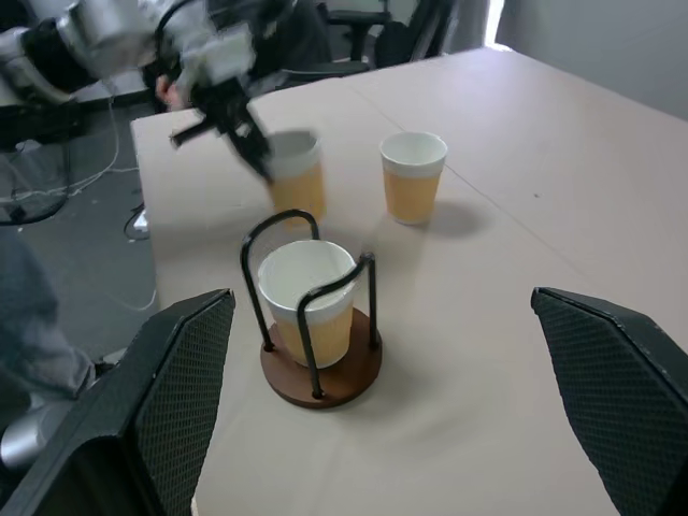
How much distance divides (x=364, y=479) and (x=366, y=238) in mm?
254

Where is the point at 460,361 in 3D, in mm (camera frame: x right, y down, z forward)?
(102, 85, 352)

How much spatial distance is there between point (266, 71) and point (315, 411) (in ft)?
0.990

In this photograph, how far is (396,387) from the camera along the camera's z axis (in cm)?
33.8

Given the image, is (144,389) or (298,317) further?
(298,317)

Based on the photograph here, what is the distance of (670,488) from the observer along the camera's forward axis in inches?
2.54

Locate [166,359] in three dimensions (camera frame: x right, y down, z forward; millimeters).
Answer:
(-28, 16, 68)

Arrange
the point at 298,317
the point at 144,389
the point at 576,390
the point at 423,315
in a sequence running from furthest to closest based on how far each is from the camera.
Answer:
the point at 423,315
the point at 298,317
the point at 576,390
the point at 144,389

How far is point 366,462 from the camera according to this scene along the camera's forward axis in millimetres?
298

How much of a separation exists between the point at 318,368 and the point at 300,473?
7.5 cm

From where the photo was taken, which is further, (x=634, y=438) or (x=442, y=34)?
(x=442, y=34)

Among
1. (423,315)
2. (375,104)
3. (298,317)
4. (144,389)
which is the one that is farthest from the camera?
(375,104)

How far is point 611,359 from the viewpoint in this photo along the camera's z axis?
0.075 metres

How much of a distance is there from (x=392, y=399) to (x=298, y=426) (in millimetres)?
75

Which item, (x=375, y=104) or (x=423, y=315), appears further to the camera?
(x=375, y=104)

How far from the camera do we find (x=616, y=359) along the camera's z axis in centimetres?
7.4

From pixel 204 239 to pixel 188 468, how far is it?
0.438 m

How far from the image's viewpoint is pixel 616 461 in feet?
0.241

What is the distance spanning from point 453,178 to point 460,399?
314mm

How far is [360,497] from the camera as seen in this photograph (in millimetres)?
281

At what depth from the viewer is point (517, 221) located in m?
0.484

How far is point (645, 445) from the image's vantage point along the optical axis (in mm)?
66

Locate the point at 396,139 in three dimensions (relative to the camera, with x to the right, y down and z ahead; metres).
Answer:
(0.064, -0.133, 0.467)
